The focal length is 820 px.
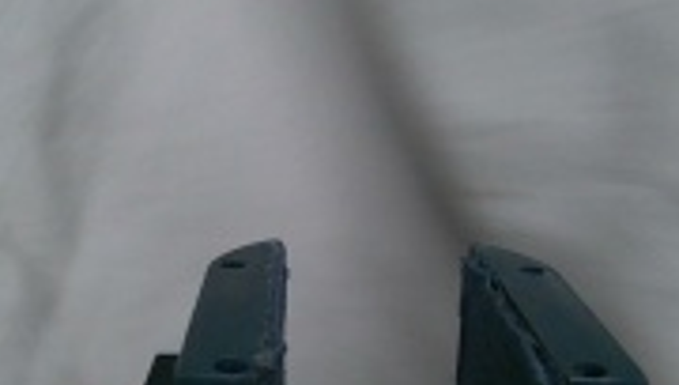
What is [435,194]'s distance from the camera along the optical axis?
0.646 ft

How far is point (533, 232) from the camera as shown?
191 millimetres

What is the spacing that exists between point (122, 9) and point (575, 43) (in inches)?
4.67

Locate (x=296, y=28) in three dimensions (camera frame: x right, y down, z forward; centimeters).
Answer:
(-1.2, -4.2, 22.0)

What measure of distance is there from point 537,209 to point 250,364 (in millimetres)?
127

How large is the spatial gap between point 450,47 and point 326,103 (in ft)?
0.11

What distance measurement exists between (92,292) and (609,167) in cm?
12.5

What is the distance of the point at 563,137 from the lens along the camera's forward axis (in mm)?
200

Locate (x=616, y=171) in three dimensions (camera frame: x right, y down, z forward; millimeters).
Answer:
(64, -4, 195)

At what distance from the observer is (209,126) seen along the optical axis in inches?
8.26

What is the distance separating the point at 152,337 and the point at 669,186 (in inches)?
4.86

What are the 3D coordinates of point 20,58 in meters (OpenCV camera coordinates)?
(-0.086, -0.036, 0.222)

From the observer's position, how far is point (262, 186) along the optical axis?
201 mm

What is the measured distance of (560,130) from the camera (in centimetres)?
20.1

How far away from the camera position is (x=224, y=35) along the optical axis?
220mm

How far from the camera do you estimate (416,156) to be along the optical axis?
20.2 cm

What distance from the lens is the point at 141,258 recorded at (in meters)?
0.19

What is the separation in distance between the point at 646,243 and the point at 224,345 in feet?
0.43
